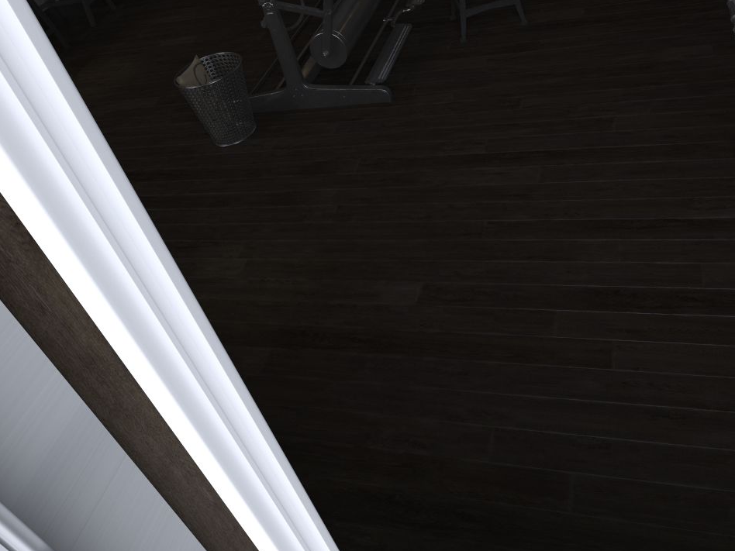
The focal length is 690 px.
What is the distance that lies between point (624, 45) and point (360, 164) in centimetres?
141

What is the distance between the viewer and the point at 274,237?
9.19 ft

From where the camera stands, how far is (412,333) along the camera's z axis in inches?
88.0

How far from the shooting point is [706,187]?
7.85ft

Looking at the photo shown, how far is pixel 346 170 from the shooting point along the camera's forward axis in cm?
302

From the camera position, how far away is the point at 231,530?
106 centimetres

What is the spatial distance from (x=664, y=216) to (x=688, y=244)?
16 cm

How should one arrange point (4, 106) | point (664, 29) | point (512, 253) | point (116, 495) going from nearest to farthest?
1. point (4, 106)
2. point (116, 495)
3. point (512, 253)
4. point (664, 29)

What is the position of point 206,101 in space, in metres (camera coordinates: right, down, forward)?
(-0.77, -0.84, 3.25)

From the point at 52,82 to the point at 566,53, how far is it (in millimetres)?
3458

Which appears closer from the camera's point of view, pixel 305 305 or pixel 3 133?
pixel 3 133

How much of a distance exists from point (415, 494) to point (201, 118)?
2281 mm

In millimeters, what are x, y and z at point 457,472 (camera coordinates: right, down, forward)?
(236, 518, 1849)

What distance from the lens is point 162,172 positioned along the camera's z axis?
11.3 feet

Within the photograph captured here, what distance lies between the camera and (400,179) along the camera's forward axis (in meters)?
2.88

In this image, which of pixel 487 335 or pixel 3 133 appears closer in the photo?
pixel 3 133

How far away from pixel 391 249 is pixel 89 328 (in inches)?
72.7

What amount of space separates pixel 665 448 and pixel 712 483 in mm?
129

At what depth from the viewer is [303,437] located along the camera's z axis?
2.05m

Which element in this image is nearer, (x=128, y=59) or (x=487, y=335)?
(x=487, y=335)

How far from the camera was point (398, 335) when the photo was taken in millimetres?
2243

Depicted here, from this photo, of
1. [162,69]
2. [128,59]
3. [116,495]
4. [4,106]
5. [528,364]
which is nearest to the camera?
[4,106]

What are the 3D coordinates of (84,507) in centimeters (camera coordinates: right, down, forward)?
(-29, 24, 72)
